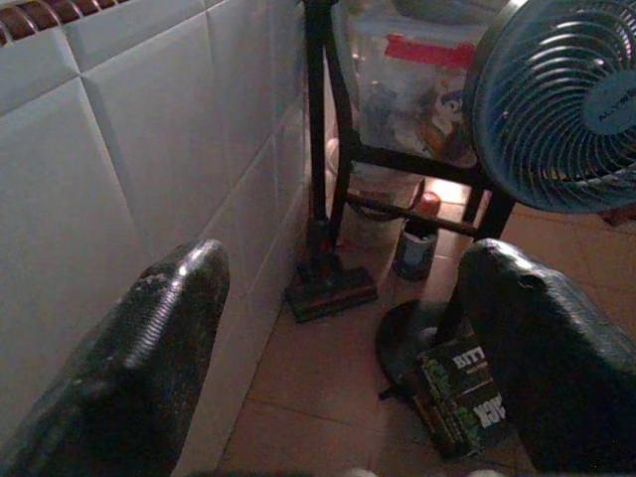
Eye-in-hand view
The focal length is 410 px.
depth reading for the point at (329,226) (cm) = 91.2
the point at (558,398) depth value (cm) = 6.3
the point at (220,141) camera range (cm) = 47.5
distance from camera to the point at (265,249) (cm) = 73.0
